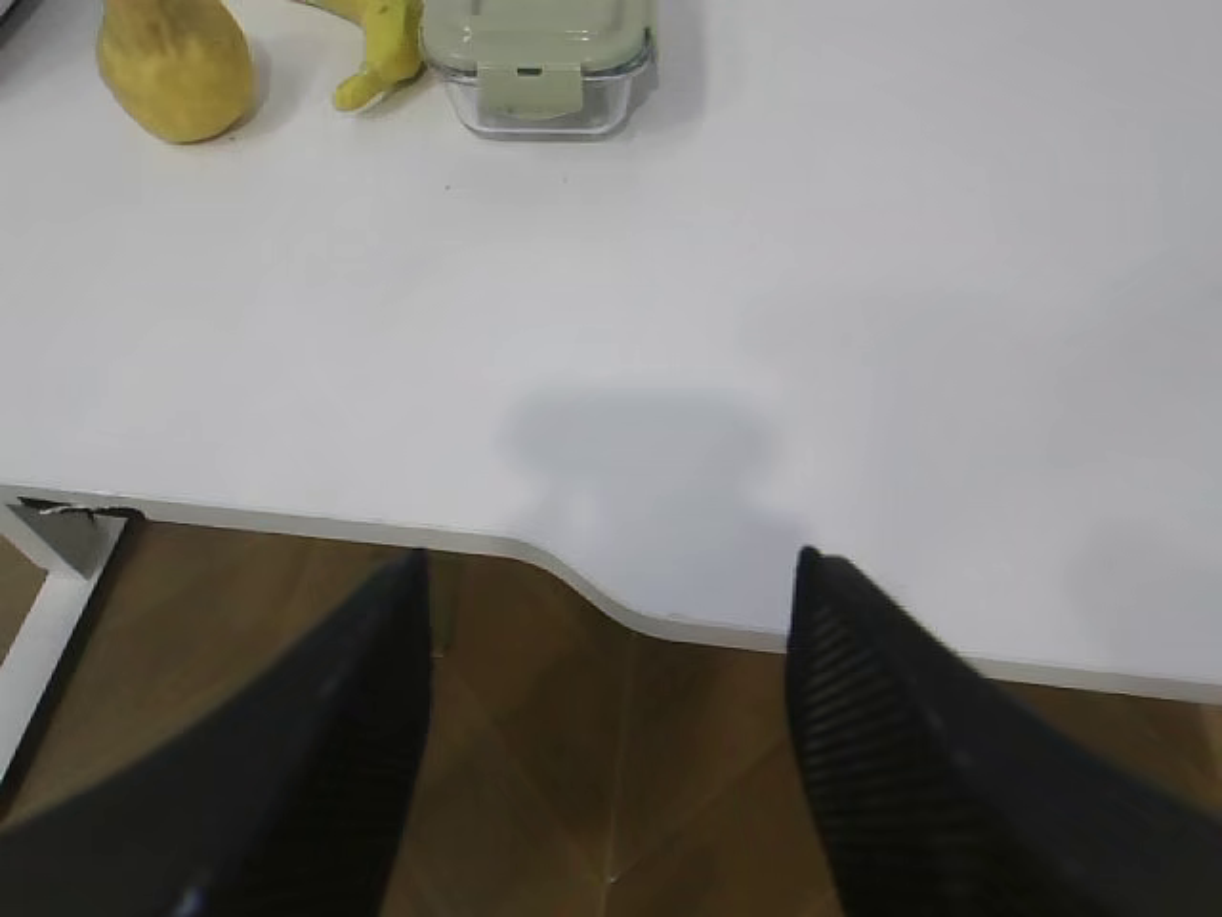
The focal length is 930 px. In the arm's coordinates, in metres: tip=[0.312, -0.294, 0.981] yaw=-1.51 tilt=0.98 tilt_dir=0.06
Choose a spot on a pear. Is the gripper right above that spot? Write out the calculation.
Pear: at (176, 71)
Spot straight below the gripper: (598, 849)
Error right in the picture: about -0.188 m
Error up in the picture: about 0.322 m
Picture right, in the arm's axes = (cos(yaw), sin(yaw)) = (cos(-1.51), sin(-1.51)) = (0.061, -0.998)
Picture up, in the arm's axes = (-sin(yaw), cos(yaw)) = (0.998, 0.061)
Move = error right * picture right + error up * picture up = -0.188 * (0.061, -0.998) + 0.322 * (0.998, 0.061) = (0.310, 0.207) m
Target = tip + move = (0.312, -0.294) + (0.310, 0.207) = (0.622, -0.087) m
Length of the move = sqrt(0.310^2 + 0.207^2) = 0.373 m
Lined up (within 0.02 m)? 0.373 >= 0.02, so no
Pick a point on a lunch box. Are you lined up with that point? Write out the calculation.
Lunch box: at (543, 75)
Spot straight below the gripper: (598, 849)
Error right in the picture: about -0.021 m
Error up in the picture: about 0.309 m
Picture right, in the arm's axes = (cos(yaw), sin(yaw)) = (cos(-1.51), sin(-1.51)) = (0.061, -0.998)
Picture up, in the arm's axes = (-sin(yaw), cos(yaw)) = (0.998, 0.061)
Move = error right * picture right + error up * picture up = -0.021 * (0.061, -0.998) + 0.309 * (0.998, 0.061) = (0.307, 0.040) m
Target = tip + move = (0.312, -0.294) + (0.307, 0.040) = (0.619, -0.254) m
Length of the move = sqrt(0.307^2 + 0.040^2) = 0.310 m
Lined up (within 0.02 m)? 0.310 >= 0.02, so no
